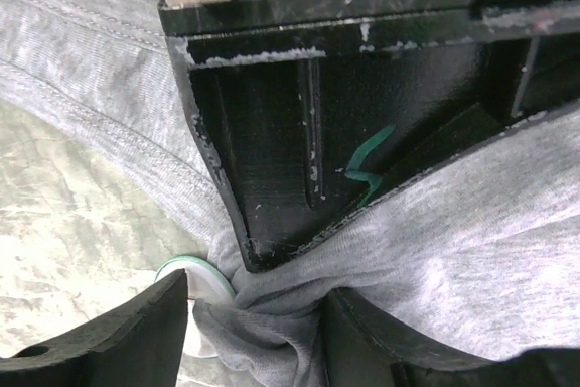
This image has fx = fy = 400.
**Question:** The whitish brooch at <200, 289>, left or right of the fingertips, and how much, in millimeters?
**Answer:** left 20 mm

